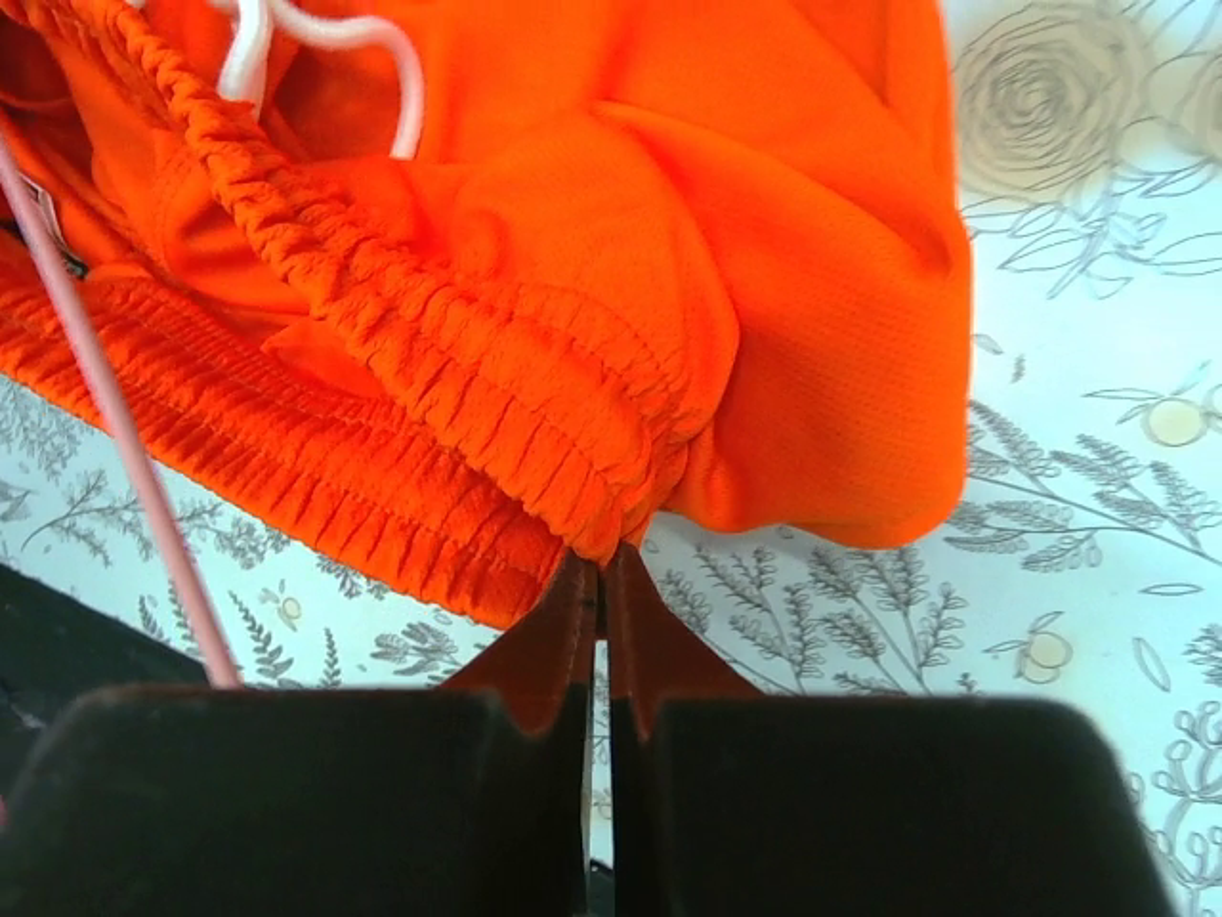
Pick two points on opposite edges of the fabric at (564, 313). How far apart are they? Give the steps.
Real size ≈ 19.5 cm
Edges: (92, 313), (967, 313)
Size in pixels = 967 − 92 = 875 px
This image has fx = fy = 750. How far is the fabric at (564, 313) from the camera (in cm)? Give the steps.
Depth = focal length × real size ÷ size in pixels = 750 × 19.5 ÷ 875 = 16.7 cm
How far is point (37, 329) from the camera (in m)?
0.173
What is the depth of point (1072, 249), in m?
0.167
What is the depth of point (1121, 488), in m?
0.171
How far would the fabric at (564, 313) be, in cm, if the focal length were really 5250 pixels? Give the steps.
Depth = focal length × real size ÷ size in pixels = 5250 × 19.5 ÷ 875 = 117.0 cm
